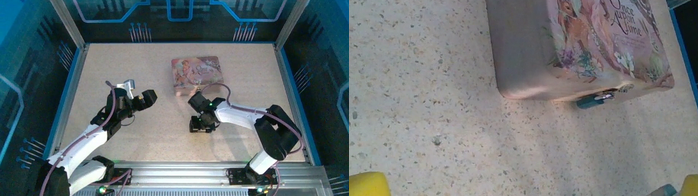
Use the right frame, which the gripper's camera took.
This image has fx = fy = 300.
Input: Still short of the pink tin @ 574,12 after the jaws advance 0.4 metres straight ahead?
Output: No.
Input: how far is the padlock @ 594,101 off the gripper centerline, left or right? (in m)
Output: Right by 0.071 metres.
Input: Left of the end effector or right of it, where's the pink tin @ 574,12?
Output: Right.
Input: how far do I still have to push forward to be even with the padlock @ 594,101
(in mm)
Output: Roughly 233 millimetres.
